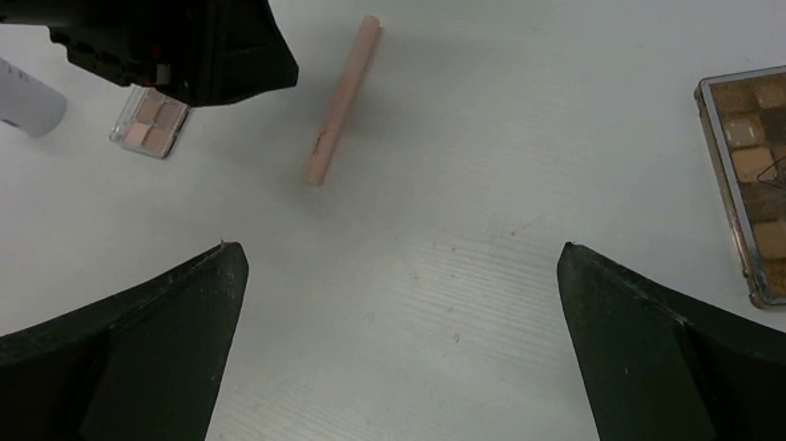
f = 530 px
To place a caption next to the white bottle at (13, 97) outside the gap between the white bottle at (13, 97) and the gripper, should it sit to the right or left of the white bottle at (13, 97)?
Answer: left
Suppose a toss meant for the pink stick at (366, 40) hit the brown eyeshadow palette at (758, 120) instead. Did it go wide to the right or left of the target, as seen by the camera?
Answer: right
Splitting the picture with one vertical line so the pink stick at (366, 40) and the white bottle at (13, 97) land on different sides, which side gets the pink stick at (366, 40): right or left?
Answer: right
